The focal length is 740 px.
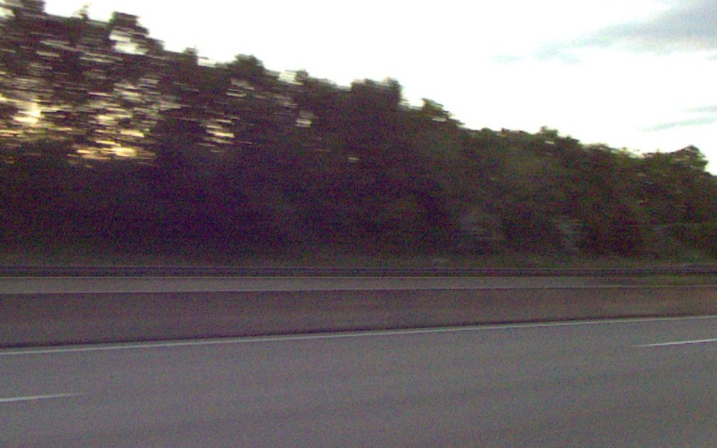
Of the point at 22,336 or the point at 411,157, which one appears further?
the point at 411,157

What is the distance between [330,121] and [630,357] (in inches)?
1713

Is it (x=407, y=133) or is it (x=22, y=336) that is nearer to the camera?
(x=22, y=336)

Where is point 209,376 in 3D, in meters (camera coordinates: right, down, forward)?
(-1.84, 1.81, 8.95)

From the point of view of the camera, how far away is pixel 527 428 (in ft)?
23.2

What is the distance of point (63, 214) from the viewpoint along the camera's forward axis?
119 ft

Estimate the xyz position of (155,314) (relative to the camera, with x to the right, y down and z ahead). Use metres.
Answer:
(-3.58, 1.54, 12.68)

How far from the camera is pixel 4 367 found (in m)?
8.90

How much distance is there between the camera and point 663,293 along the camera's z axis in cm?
2400

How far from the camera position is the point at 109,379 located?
27.3 ft

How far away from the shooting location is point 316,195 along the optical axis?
4841 centimetres

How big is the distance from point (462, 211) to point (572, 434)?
51607 millimetres

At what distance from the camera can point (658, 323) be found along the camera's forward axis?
20237 mm

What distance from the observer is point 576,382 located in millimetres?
9837

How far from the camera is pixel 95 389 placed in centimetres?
775

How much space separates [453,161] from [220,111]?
61.5 ft

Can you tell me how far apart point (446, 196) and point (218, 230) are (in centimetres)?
1981

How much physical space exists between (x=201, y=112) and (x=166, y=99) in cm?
311

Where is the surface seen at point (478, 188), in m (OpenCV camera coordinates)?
(9.12, -2.60, 60.97)

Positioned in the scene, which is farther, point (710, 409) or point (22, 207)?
point (22, 207)

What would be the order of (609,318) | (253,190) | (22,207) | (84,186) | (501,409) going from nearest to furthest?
(501,409), (609,318), (22,207), (84,186), (253,190)

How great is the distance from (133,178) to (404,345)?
29128mm

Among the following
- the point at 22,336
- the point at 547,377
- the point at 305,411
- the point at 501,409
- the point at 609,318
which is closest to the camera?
the point at 305,411
